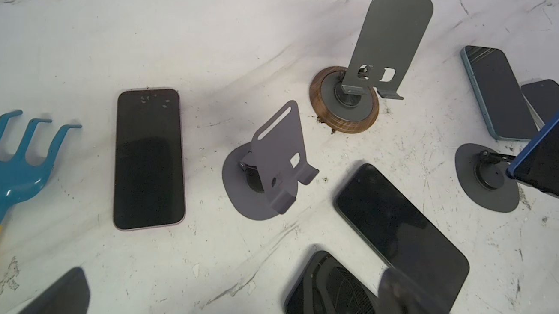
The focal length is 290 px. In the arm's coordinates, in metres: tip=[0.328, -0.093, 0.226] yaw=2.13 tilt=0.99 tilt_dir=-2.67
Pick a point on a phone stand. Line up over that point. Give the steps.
Phone stand: at (478, 180)
Going straight down, the gripper lands at: (208, 291)
Offset right in the image ≈ 0.332 m
Offset up in the image ≈ 0.113 m
Image right, in the arm's axes = (cos(yaw), sin(yaw)) = (cos(2.13), sin(2.13)) = (-0.531, 0.848)
Image up, in the arm's axes = (-sin(yaw), cos(yaw)) = (-0.848, -0.531)
Move = offset right · image right + offset up · image up = 0.332 · (-0.531, 0.848) + 0.113 · (-0.848, -0.531) = (-0.272, 0.222) m
Target = tip + move = (0.328, -0.093) + (-0.272, 0.222) = (0.056, 0.129) m
Distance to move = √((-0.272)² + 0.222²) = 0.351 m
Lined up to begin with (within 0.02 m)? 0.351 ≥ 0.02, so no
